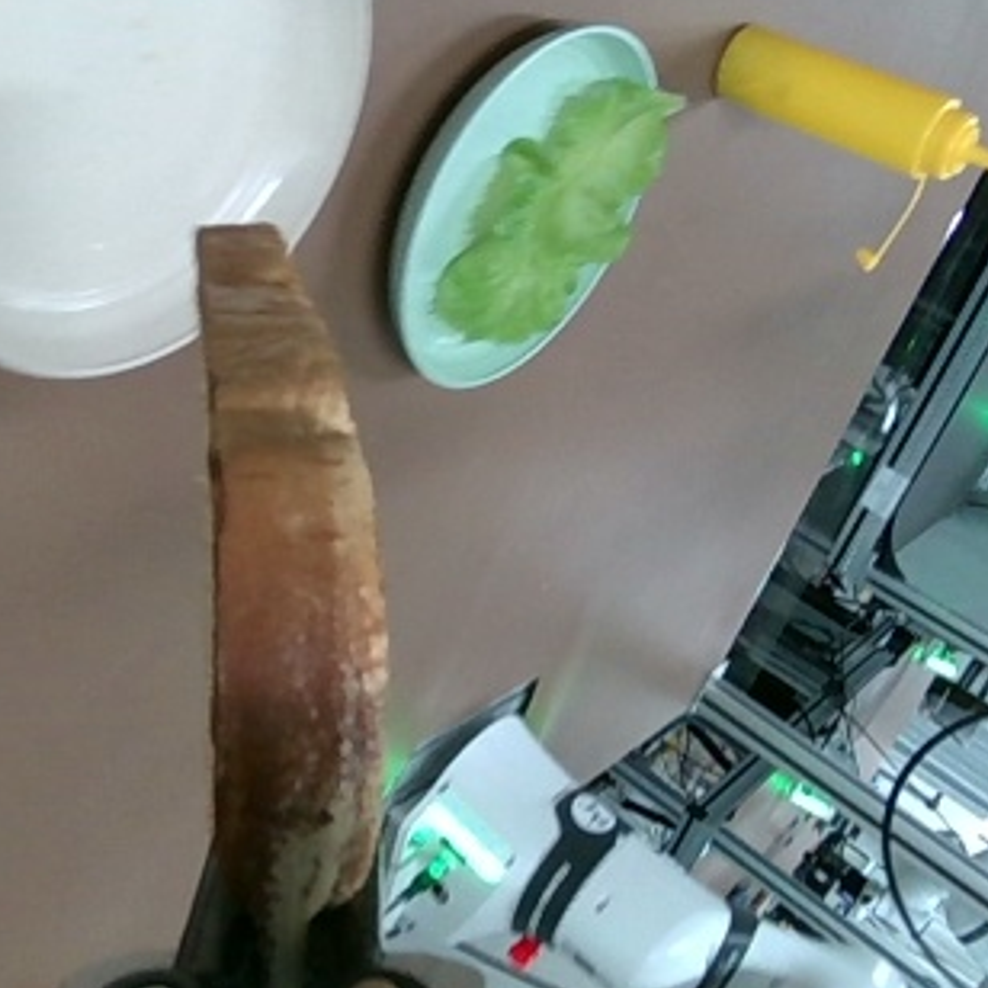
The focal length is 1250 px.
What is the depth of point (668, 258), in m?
0.890
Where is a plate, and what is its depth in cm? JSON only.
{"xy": [126, 56], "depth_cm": 43.0}
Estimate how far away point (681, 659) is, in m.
1.551
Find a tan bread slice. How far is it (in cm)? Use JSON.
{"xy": [299, 691], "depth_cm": 12.5}
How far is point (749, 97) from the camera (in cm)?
79.6
